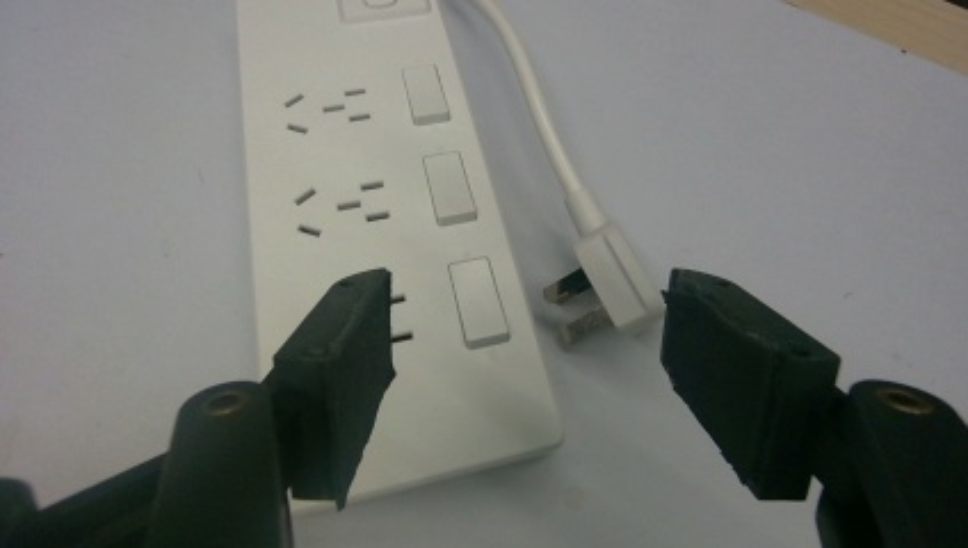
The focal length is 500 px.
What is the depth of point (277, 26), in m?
0.205
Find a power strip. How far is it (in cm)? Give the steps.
Pixel: (370, 192)
Edge pixels: (255, 264), (494, 198)
Size in pixels = √((494 − 255)² + (264 − 198)²) = 248 px
Actual size ≈ 8.3 cm
Depth = focal length × actual size / size in pixels = 500 × 8.3 / 248 = 16.7 cm
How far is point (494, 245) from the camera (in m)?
0.167
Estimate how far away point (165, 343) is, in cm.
17.3
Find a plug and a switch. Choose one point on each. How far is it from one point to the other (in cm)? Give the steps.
Plug: at (631, 309), depth ≈ 15.3 cm
Switch: at (471, 277), depth ≈ 16.1 cm
Offset across the image ≈ 5.0 cm
Depth offset = 16.1 − 15.3 = 0.8 cm
Total distance = √(offset across the image² + depth offset²) = √(5.0² + 0.8²) = 5.1 cm
